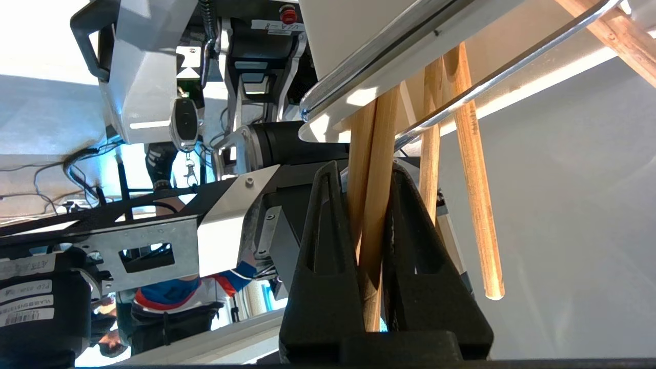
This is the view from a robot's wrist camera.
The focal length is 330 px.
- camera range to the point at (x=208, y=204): 36.2 centimetres
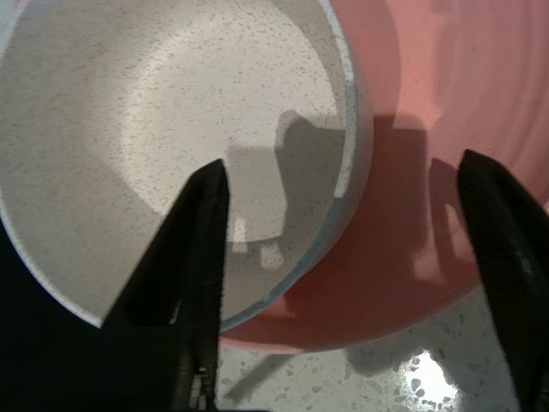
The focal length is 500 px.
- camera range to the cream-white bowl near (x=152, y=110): 19.3 centimetres
